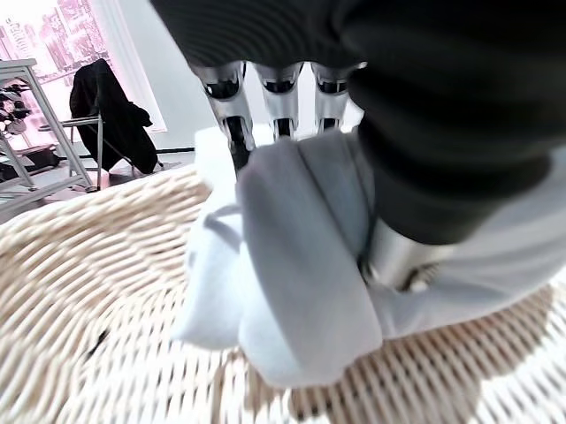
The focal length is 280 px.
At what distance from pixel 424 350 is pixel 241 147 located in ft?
0.365

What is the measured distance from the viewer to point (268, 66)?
0.072m

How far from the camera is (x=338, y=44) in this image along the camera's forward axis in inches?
2.46

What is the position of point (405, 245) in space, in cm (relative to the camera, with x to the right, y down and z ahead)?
(2.9, 0.4, 7.0)

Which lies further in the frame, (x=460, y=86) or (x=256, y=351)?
(x=256, y=351)

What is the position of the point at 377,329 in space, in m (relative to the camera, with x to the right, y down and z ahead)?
(0.028, 0.032, 0.088)

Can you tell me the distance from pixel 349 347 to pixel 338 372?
10mm

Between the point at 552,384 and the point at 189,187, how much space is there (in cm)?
17.0

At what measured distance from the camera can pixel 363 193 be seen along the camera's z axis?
78mm

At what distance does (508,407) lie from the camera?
0.095m

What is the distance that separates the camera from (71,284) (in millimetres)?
139

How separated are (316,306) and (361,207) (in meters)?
0.032

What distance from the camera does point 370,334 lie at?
0.287ft

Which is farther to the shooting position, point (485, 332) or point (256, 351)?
point (485, 332)

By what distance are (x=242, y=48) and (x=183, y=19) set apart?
0.045 feet

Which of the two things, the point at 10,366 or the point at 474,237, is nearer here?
the point at 474,237

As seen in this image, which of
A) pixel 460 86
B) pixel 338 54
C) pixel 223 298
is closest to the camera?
pixel 460 86

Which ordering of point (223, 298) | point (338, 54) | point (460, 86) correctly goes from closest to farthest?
point (460, 86)
point (338, 54)
point (223, 298)

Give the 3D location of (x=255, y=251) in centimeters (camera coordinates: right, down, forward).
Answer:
(-1.0, 0.7, 8.0)

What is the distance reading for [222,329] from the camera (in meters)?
0.097

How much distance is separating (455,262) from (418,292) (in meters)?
0.015

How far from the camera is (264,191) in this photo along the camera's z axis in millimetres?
79

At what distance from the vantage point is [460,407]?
98mm
